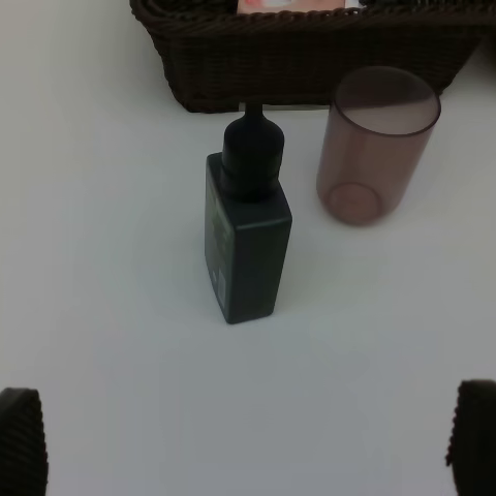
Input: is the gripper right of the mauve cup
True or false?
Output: False.
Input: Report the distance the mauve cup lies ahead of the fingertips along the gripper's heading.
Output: Approx. 31.5 cm.
